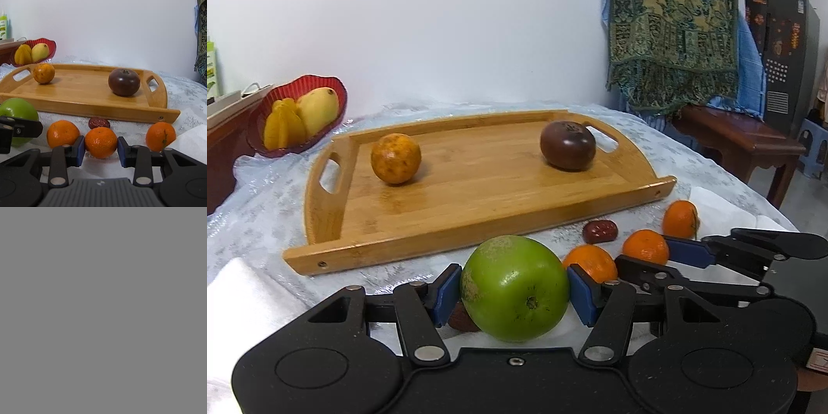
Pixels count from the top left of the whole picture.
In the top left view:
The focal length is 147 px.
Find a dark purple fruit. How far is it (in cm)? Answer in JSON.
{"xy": [124, 82], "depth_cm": 27.0}
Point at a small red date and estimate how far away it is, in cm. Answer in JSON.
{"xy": [99, 123], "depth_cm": 19.9}
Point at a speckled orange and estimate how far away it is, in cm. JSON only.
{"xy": [43, 73], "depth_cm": 30.8}
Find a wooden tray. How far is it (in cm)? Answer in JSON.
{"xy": [83, 112], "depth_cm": 22.7}
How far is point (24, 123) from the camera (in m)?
0.128
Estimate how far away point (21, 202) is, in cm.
3.9
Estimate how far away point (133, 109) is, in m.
0.212
